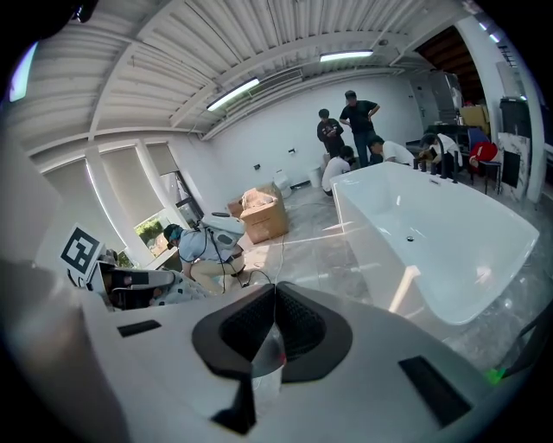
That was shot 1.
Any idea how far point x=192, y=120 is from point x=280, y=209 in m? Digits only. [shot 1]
3.31

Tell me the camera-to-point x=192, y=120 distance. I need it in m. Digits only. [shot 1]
2.51

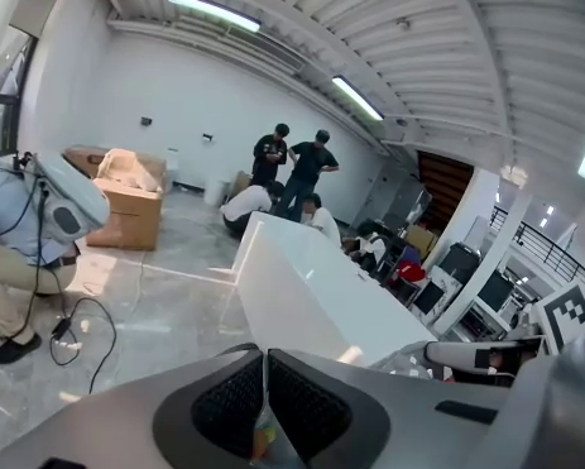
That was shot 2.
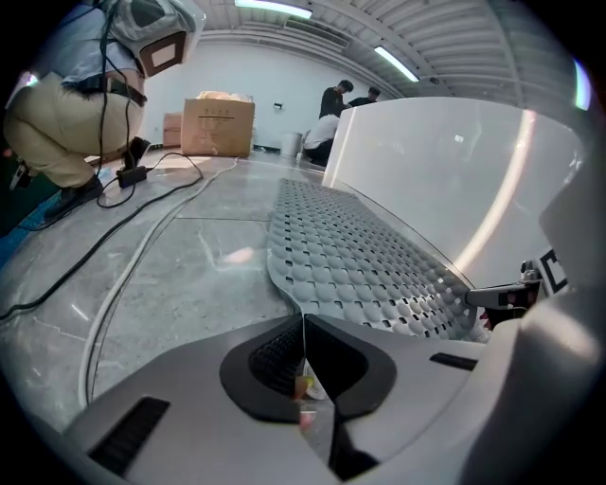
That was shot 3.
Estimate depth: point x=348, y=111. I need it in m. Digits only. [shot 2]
3.81

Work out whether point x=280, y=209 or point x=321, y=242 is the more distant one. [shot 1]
point x=280, y=209

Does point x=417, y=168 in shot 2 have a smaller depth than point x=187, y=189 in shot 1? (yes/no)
No

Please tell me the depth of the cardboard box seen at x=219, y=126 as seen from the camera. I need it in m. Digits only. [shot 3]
0.83

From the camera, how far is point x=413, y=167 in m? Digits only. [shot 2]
4.63

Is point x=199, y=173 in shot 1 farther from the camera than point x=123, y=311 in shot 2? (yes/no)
Yes

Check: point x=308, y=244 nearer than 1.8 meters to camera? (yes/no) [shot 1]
Yes

